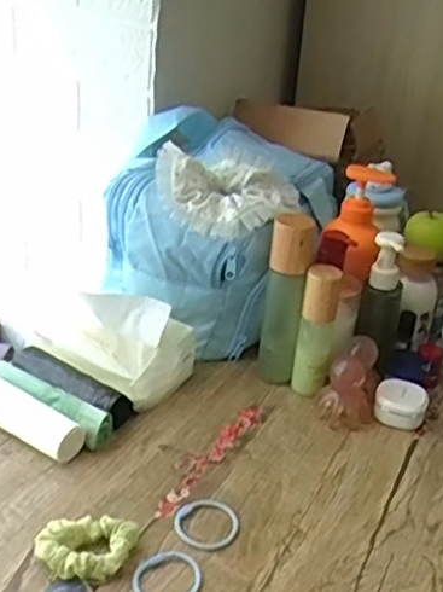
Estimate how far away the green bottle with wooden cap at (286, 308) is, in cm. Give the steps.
Edges: (298, 212), (275, 384)
Physical span ≈ 17.4 cm
Span in pixels = √((298 − 275)² + (384 − 212)²) = 174 px
Focal length ≈ 720 px
Distance from the camera = focal length × physical span ÷ span in pixels = 720 × 17.4 ÷ 174 = 72.0 cm
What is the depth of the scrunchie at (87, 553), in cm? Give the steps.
Edges: (33, 542), (131, 552)
Physical span ≈ 7.1 cm
Span in pixels = √((131 − 33)² + (552 − 542)²) = 99 px
Distance from the camera = focal length × physical span ÷ span in pixels = 720 × 7.1 ÷ 99 = 51.6 cm
